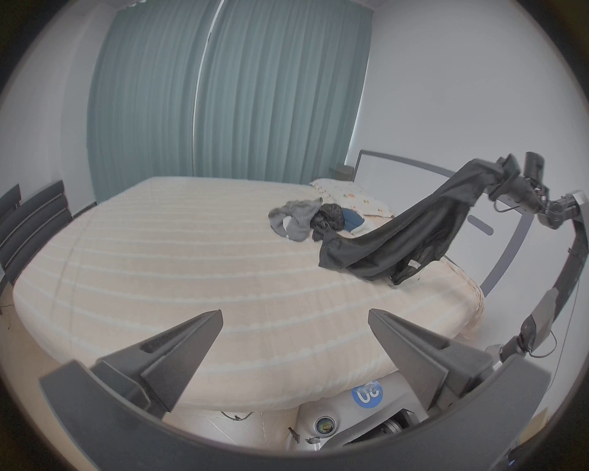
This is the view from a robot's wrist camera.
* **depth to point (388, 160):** 107.3 centimetres.
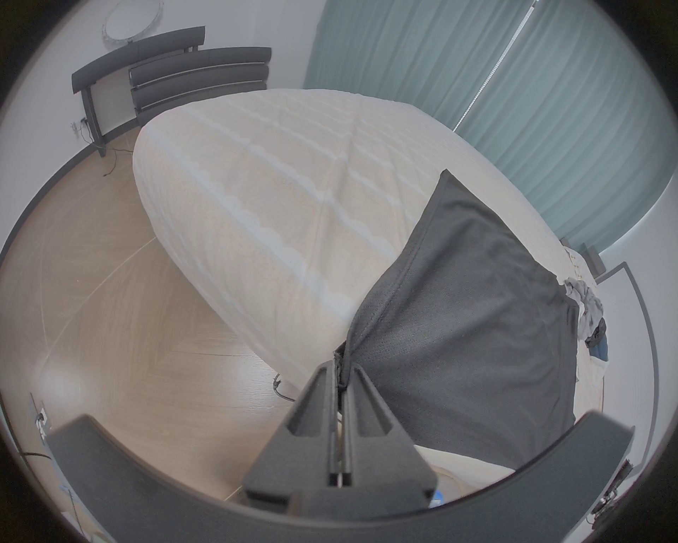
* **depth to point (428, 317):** 13.6 centimetres.
